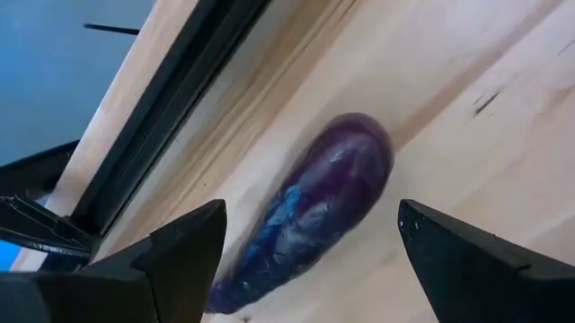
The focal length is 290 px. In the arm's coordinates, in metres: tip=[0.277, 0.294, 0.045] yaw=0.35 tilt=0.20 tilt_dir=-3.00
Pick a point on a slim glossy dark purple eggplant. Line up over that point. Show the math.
Slim glossy dark purple eggplant: pixel (309, 220)
Spot straight below the gripper: (320, 196)
Offset right in the image ≈ -0.004 m
Offset up in the image ≈ -0.012 m
Image right, in the arm's axes = (cos(yaw), sin(yaw)) = (cos(0.35), sin(0.35)) = (0.939, 0.343)
Image up, in the arm's axes = (-sin(yaw), cos(yaw)) = (-0.343, 0.939)
Move = offset right · image right + offset up · image up = -0.004 · (0.939, 0.343) + (-0.012) · (-0.343, 0.939) = (0.000, -0.013) m
Target = tip + move = (0.277, 0.294) + (0.000, -0.013) = (0.277, 0.281) m
Distance to move = √(0.000² + (-0.013)²) = 0.013 m
Already lined up (within 0.02 m)? 0.013 < 0.02, so yes
